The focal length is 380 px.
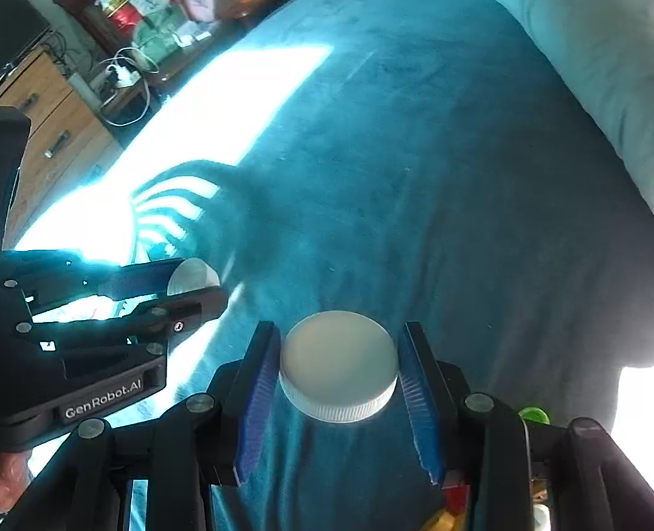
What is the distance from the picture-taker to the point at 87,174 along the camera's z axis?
1051 millimetres

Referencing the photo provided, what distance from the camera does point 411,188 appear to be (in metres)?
0.396

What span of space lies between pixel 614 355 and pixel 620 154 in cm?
22.0

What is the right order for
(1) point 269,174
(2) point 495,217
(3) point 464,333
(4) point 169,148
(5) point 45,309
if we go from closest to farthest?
(5) point 45,309, (3) point 464,333, (2) point 495,217, (1) point 269,174, (4) point 169,148

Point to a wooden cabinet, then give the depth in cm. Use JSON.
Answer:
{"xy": [53, 110], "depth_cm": 87.8}

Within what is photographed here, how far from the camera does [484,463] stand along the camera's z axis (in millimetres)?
61

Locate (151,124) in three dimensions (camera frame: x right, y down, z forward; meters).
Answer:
(-0.370, -0.286, 0.678)

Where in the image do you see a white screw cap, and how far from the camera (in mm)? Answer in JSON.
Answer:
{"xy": [339, 367], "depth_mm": 116}

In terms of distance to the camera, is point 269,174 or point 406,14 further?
point 406,14

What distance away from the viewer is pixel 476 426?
0.241 feet

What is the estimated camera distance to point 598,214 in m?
0.305

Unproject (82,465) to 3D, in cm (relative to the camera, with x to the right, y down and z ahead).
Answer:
(-5.2, 4.4, 5.8)

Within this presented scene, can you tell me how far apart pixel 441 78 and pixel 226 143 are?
1.126ft

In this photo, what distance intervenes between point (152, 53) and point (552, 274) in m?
1.448

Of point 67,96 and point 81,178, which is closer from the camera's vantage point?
point 67,96

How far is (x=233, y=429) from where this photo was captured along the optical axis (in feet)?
0.254

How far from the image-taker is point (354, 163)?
0.442 meters

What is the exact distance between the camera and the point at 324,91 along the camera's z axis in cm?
54.2

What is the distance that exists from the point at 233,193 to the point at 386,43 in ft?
1.244
